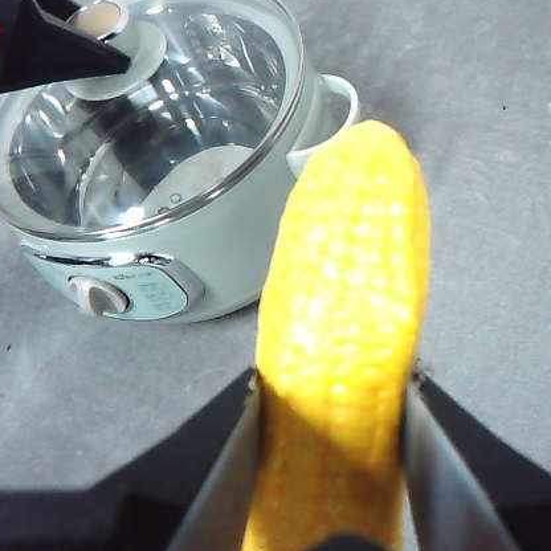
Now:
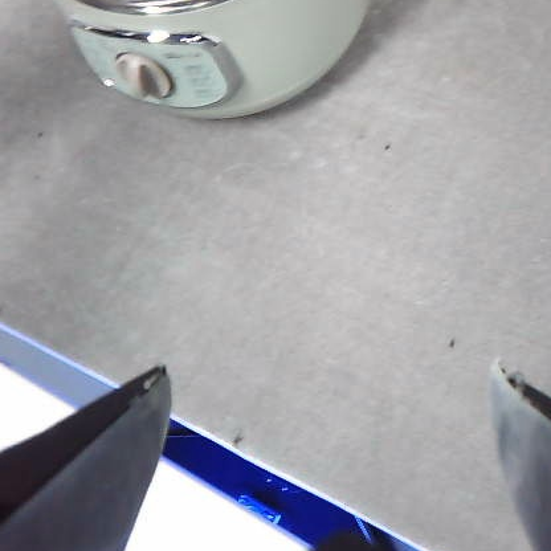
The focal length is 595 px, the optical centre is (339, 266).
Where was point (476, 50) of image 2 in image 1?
[459, 229]
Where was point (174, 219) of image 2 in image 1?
[139, 438]
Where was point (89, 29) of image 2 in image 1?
[44, 257]
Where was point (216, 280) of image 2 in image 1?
hidden
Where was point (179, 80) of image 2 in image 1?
[134, 296]
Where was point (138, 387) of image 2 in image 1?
on the gripper
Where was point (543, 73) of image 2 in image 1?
[534, 250]
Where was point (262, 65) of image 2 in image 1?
[225, 272]
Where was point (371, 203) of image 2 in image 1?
hidden
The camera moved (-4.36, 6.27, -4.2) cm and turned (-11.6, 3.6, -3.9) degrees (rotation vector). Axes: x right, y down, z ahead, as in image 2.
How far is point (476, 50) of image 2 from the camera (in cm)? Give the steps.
In image 1: (459, 229)
Lens distortion: small
Without the rotation = (459, 229) rotated by (11.6, -3.6, 3.9) degrees = (430, 113)
Disparity in y = 113 − 50 = 63 px
Pixels from centre = 113 − 266 = -153 px
Depth = (focal length × move down − pixels from centre × move ahead) / disparity = (595 × 6.27 − (-153) × (-4.2)) / 63 = (3730.65 − 642.6) / 63 = 3088.05 / 63 = 49.0 cm
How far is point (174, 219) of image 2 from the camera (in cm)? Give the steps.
In image 1: (139, 438)
Lens distortion: small
Without the rotation = (139, 438) rotated by (11.6, -3.6, 3.9) degrees = (97, 301)
Disparity in y = 301 − 219 = 82 px
Pixels from centre = 301 − 266 = 35 px
Depth = (focal length × move down − pixels from centre × move ahead) / disparity = (595 × 6.27 − 35 × (-4.2)) / 82 = (3730.65 − (-147)) / 82 = 3877.65 / 82 = 47.3 cm
